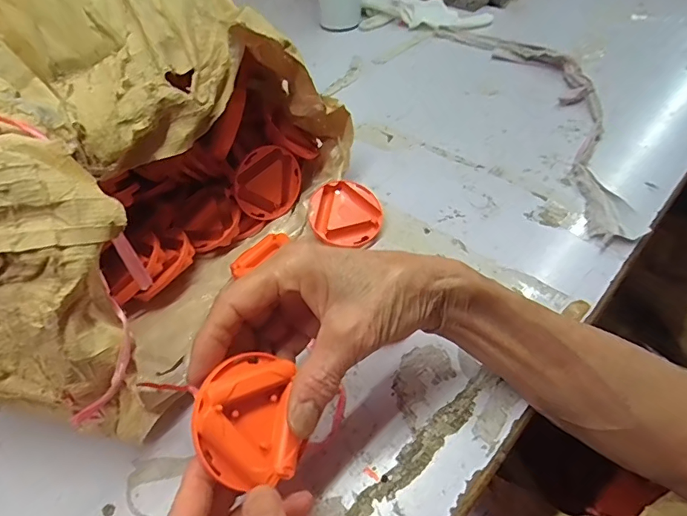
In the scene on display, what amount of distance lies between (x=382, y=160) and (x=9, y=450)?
1.288ft

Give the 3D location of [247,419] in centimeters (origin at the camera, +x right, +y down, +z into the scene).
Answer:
(-4.8, 8.1, 22.9)

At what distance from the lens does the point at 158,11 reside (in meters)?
0.319

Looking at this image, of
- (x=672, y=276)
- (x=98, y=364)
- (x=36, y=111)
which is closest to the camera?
(x=98, y=364)

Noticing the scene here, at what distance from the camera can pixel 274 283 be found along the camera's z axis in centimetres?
22.9

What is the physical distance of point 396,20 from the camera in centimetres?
72.8

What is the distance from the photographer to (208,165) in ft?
1.318

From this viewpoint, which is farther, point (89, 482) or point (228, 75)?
point (228, 75)

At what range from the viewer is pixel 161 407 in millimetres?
281

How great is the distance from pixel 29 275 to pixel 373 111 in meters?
0.441

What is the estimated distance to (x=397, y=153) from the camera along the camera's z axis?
494 mm

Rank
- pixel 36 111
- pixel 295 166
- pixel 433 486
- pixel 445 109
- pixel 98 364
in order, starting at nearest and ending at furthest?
1. pixel 98 364
2. pixel 36 111
3. pixel 433 486
4. pixel 295 166
5. pixel 445 109

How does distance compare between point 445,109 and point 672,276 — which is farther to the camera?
point 672,276

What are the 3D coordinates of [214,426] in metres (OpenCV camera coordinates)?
(-0.058, 0.077, 0.207)

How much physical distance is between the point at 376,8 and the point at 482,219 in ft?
1.604

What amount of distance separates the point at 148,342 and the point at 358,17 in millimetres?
607

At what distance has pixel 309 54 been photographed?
0.674 meters

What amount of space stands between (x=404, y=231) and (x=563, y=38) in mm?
677

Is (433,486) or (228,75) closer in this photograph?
(433,486)

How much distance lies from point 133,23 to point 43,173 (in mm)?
176

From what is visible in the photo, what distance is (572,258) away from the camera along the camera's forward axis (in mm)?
381

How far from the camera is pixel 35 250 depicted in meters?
0.182

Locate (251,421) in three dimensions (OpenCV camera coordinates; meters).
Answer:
(-0.046, 0.082, 0.230)
